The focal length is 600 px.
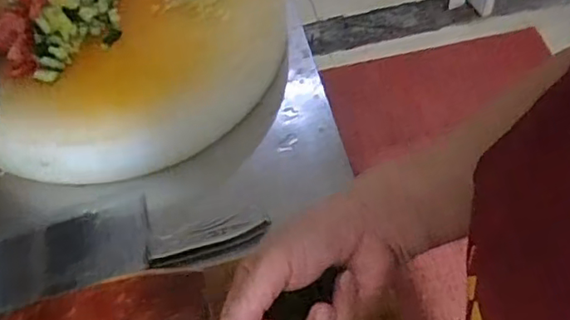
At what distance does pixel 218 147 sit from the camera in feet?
2.075

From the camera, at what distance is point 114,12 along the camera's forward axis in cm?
62.8

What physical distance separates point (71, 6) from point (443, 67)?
135.7cm

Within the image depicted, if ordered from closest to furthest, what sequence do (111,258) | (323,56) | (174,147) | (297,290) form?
1. (297,290)
2. (111,258)
3. (174,147)
4. (323,56)

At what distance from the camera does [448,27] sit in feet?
5.886

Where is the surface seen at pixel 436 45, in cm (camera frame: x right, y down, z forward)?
(44.8, -33.9, 176.8)

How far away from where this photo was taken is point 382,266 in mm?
352

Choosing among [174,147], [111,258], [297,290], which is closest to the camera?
[297,290]

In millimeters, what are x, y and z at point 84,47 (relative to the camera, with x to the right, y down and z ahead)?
(-206, -115, 615)

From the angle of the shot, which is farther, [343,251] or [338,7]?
[338,7]

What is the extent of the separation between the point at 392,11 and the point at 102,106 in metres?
1.383

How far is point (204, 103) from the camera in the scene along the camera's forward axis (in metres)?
0.629

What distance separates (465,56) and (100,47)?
4.556 feet

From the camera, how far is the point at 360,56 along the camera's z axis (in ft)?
5.729

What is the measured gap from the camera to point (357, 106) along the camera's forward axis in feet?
5.627

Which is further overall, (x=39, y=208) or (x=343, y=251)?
(x=39, y=208)

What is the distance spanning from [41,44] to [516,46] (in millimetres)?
1528

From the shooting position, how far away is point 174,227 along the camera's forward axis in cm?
59.6

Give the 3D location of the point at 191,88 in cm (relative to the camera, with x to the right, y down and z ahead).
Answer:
(-9.8, -7.5, 62.7)

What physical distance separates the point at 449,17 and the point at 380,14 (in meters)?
0.203

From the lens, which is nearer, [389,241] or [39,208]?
[389,241]

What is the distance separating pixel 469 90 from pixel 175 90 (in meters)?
1.353

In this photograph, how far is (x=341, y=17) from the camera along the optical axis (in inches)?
71.53
